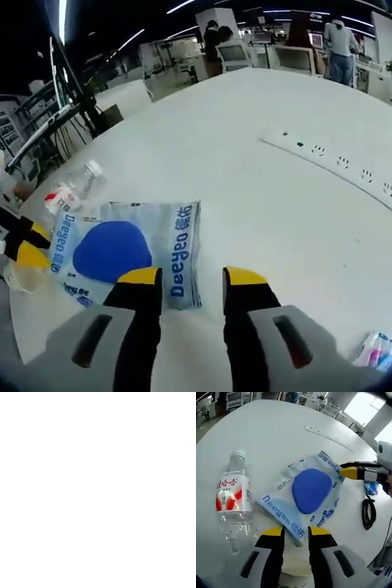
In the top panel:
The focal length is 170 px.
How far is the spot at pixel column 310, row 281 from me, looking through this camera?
The distance between the lens and the spot at pixel column 310, row 281 is 10.5 cm.

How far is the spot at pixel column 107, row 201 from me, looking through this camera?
The distance between the lens and the spot at pixel column 107, row 201 is 23.2 cm.

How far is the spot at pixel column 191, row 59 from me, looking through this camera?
The distance between the lens and the spot at pixel column 191, row 59 is 318.9 cm.

